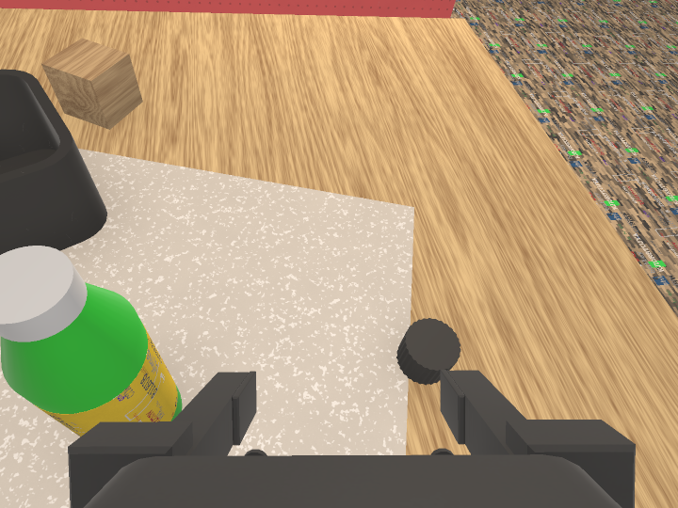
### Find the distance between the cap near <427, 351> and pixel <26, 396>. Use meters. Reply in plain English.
Around 0.205 meters, point to point.

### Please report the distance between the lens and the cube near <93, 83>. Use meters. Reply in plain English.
I'd estimate 0.360 meters.

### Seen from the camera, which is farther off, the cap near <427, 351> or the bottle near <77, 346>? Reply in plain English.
The cap, I'd say.

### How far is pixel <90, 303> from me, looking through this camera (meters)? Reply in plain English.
Around 0.159 meters.

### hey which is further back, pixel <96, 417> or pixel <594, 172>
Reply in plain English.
Farther: pixel <594, 172>

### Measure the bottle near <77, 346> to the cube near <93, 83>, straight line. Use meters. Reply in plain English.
That's roughly 0.292 meters.

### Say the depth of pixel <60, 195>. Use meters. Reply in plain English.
That's 0.284 meters.

